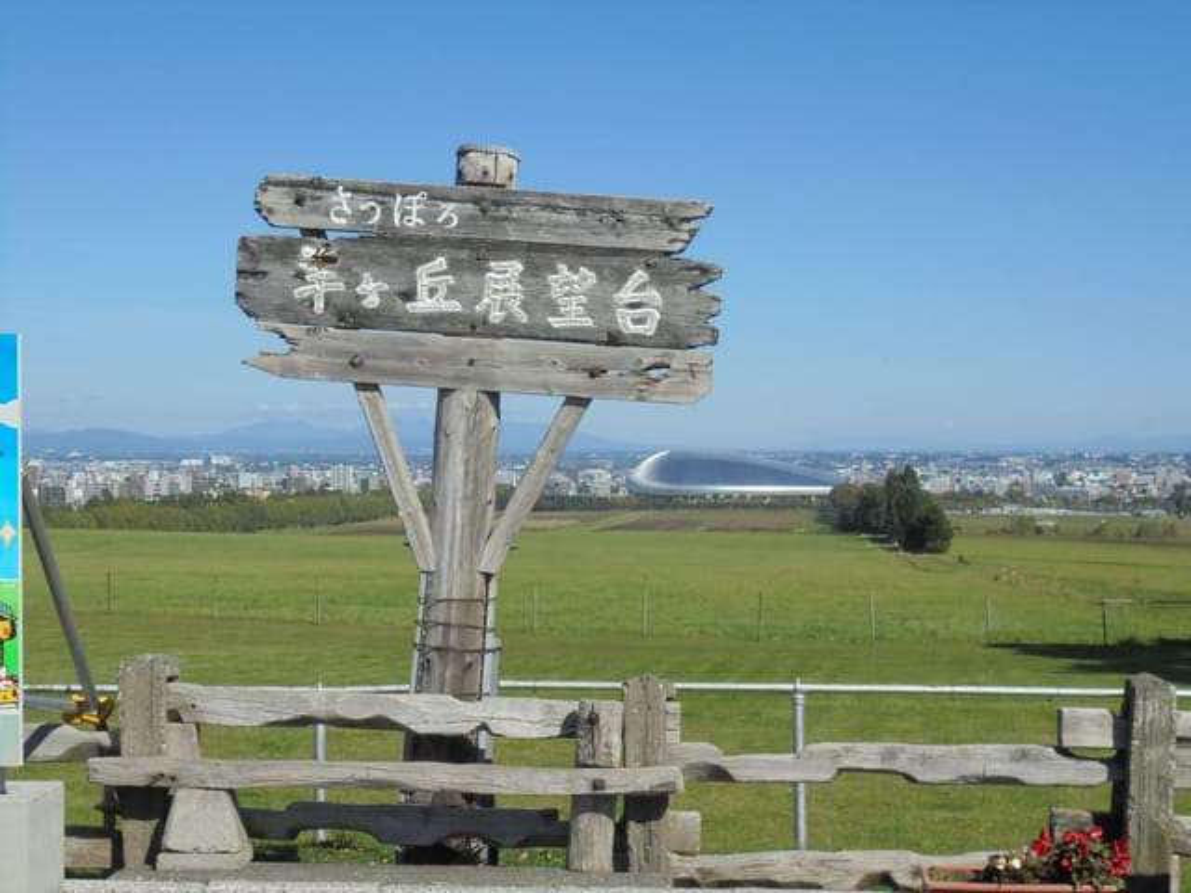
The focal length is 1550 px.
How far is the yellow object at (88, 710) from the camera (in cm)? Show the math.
Endpoints: (63, 712), (113, 712)
Real size ≈ 30.9 cm
Apparent size = 113 - 63 = 50 px
Depth = focal length * real size / apparent size = 1550 * 30.9 / 50 = 957.9 cm
